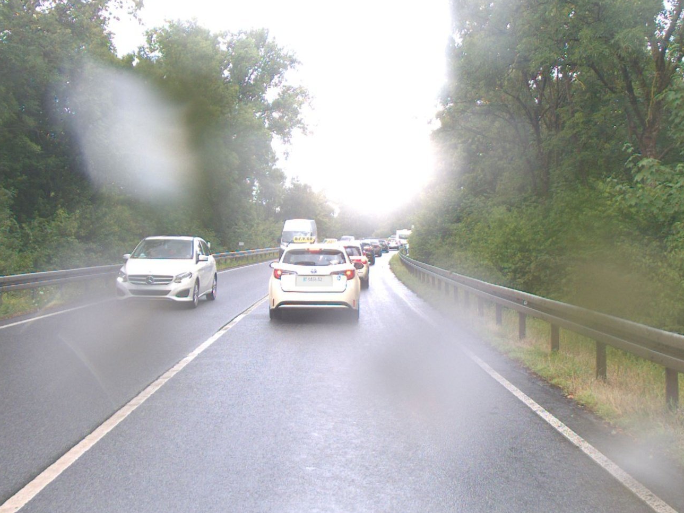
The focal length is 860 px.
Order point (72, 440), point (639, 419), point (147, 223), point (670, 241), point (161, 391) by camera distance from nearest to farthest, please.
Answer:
point (72, 440)
point (639, 419)
point (161, 391)
point (670, 241)
point (147, 223)

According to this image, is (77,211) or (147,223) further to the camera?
(147,223)

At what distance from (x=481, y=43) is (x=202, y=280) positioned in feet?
27.0

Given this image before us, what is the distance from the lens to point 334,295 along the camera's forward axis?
15672mm

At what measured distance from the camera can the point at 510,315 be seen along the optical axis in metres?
16.0

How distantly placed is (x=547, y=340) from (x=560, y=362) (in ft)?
11.2

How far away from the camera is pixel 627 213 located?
17.3 m

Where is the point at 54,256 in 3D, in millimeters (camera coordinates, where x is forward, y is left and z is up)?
(27781, 9302, 1)

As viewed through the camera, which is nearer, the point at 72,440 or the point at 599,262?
the point at 72,440

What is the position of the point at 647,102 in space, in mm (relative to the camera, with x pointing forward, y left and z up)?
(20234, -7237, 3480)

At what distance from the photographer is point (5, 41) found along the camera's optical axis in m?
21.1

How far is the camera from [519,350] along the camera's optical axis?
37.8ft

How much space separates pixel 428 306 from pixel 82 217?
17.4 metres

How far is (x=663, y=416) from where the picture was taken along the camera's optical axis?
7225mm

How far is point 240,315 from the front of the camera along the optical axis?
17387 millimetres

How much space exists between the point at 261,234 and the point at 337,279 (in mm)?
60334

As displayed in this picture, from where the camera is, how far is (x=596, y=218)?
19955 mm

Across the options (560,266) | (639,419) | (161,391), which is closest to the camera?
(639,419)

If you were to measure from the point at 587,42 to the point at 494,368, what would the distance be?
853cm

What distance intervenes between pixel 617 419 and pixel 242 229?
210ft

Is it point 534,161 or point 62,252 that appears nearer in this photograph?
point 62,252

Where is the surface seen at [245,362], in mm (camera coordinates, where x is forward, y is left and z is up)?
(10873, 1225, -1272)

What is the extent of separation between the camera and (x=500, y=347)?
478 inches
